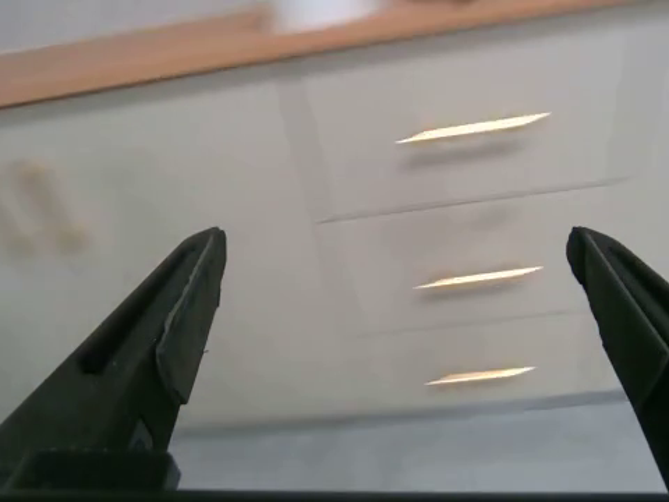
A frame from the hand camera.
With the gripper opened to 100 mm, will the drawer at pixel (567, 69) fit between the fingers?
Answer: no
From the image, estimate how long the drawer at pixel (567, 69) really is.
Answer: about 384 mm
Roughly how far is the handle at pixel (494, 126) from the drawer at pixel (567, 69) in the actual scene?
Answer: about 95 mm
I'd like the distance from the camera to the handle at pixel (494, 126).
Answer: about 523 mm
